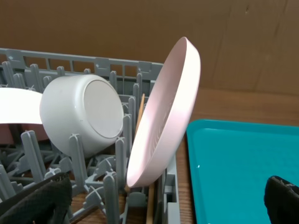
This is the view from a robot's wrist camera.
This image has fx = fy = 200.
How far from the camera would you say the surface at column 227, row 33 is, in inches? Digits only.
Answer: 20.7
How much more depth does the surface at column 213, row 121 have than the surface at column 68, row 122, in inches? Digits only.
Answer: 7.1
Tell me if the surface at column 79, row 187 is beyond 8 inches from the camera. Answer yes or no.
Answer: yes
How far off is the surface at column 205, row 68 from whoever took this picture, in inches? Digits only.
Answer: 22.8
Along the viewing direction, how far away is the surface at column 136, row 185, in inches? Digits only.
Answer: 7.8
